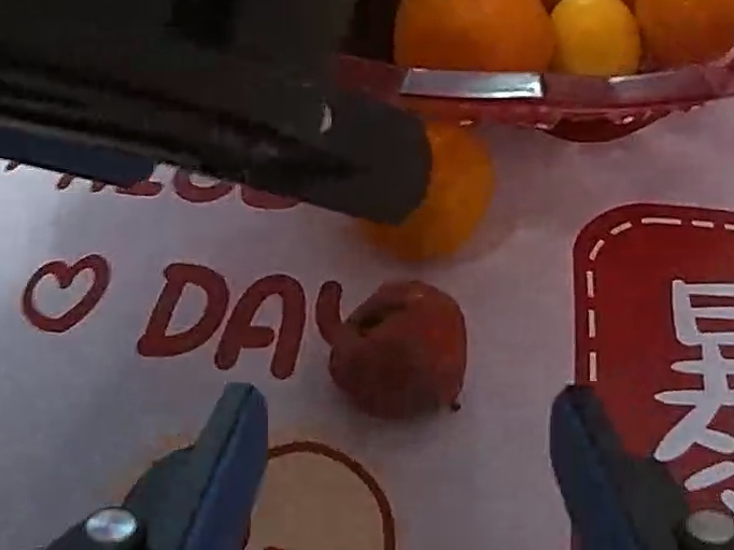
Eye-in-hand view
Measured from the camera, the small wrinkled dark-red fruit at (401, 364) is 13.9cm away.
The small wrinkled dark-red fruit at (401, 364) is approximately 3.1cm in width.
